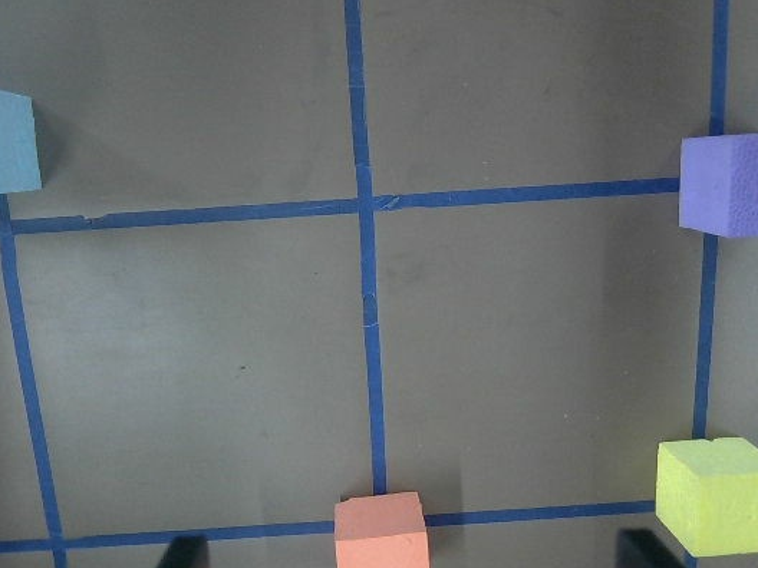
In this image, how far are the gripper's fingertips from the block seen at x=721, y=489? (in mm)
356 mm
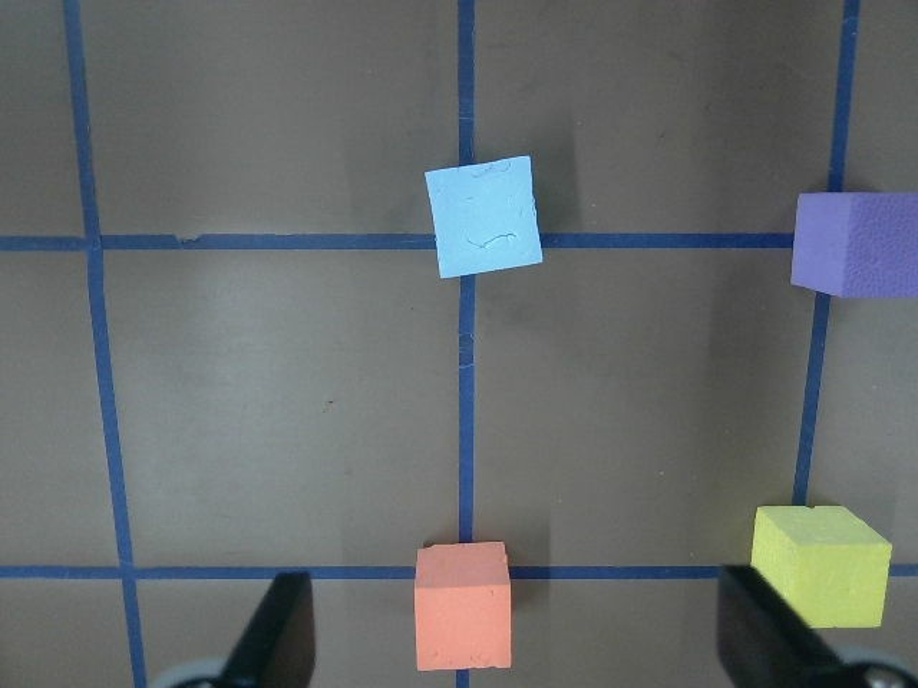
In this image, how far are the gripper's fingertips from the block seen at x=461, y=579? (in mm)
282 mm
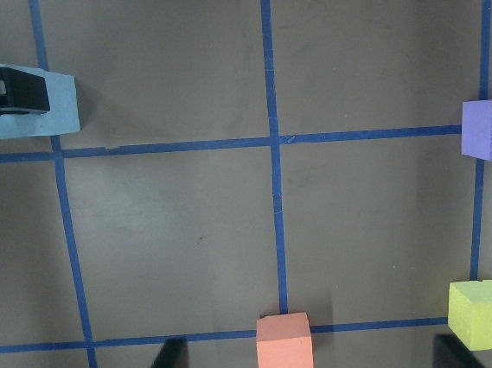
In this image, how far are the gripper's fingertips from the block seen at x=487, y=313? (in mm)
358 mm
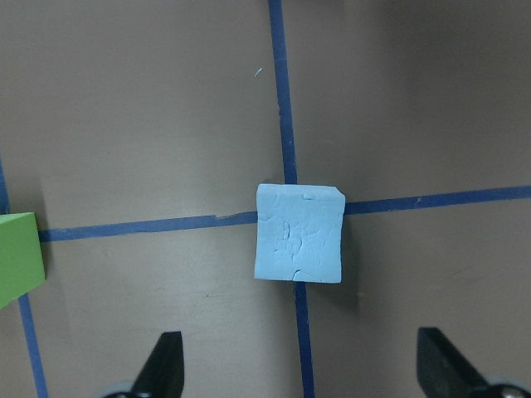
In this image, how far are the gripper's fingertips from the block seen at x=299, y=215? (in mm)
105 mm
